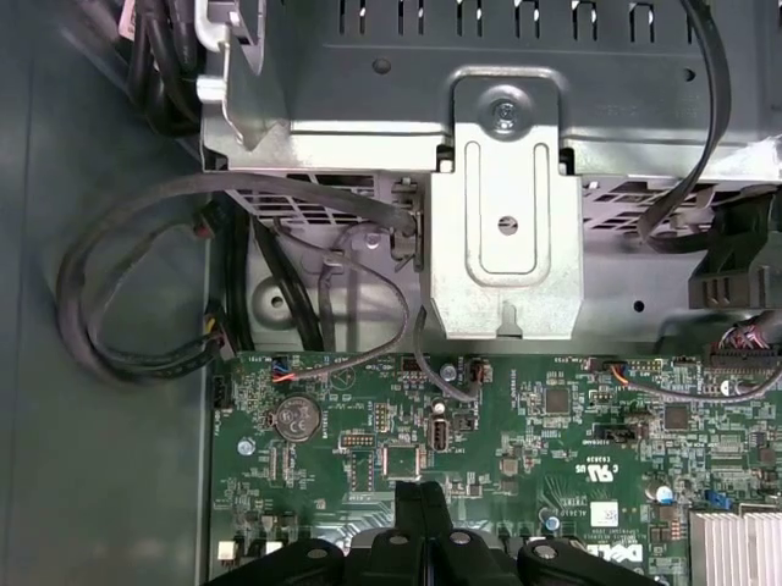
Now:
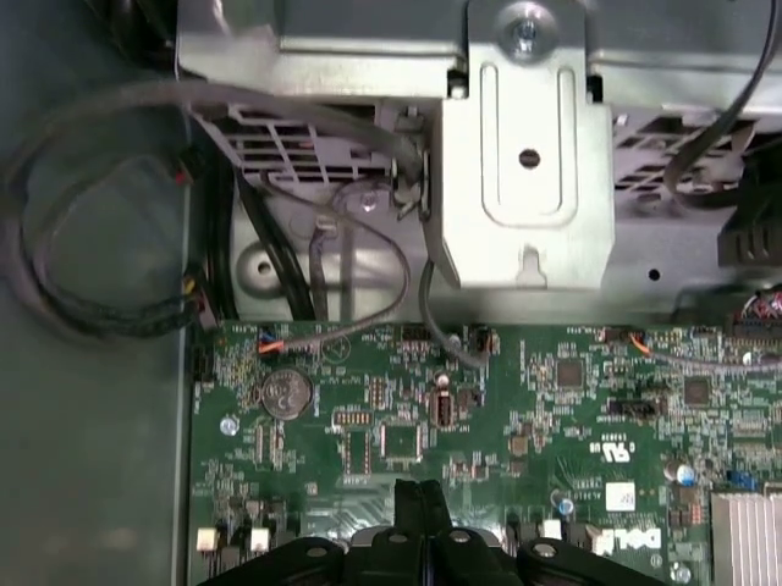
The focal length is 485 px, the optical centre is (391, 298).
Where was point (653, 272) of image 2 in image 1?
[637, 304]
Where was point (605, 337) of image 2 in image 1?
[590, 366]
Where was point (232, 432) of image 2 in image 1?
[249, 453]
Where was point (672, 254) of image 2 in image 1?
[656, 287]
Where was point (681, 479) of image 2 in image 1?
[660, 498]
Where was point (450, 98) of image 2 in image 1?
[438, 171]
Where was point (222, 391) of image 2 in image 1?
[240, 415]
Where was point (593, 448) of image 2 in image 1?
[578, 469]
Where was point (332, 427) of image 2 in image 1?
[339, 449]
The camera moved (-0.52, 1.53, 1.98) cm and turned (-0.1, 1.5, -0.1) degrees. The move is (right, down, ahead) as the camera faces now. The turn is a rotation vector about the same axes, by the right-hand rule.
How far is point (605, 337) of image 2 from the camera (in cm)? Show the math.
In image 1: (590, 366)
Lens distortion: small
With the camera's turn undone = (590, 366) rotated by (0.1, -1.5, 0.1) degrees = (575, 365)
Disparity in x = 575 − 605 = -30 px
Pixels from centre = 575 − 391 = 184 px
Depth = (focal length × move right − pixels from centre × move ahead) / disparity = (485 × (-0.52) − 184 × 1.98) / (-30) = (-252.2 − 364.32) / (-30) = -616.52 / (-30) = 20.6 cm
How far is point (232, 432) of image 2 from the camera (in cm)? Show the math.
In image 1: (249, 453)
Lens distortion: small
With the camera's turn undone = (249, 453) rotated by (0.1, -1.5, 0.1) degrees = (235, 453)
Disparity in y = 453 − 432 = 21 px
Pixels from centre = 453 − 298 = 155 px
Depth = (focal length × move down − pixels from centre × move ahead) / disparity = (485 × 1.53 − 155 × 1.98) / 21 = (742.05 − 306.9) / 21 = 435.15 / 21 = 20.7 cm
